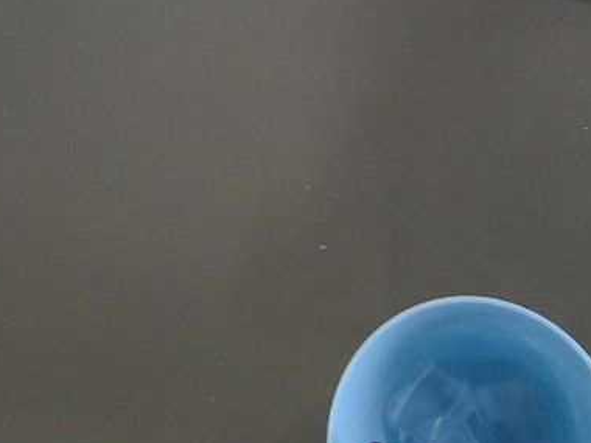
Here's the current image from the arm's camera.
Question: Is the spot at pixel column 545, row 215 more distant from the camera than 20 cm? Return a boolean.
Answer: true

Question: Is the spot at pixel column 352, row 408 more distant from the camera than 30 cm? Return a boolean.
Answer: false

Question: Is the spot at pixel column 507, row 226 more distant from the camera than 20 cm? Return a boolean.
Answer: true

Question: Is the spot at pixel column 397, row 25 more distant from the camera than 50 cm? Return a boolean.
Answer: false

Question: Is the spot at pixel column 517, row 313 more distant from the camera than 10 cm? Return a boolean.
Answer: true

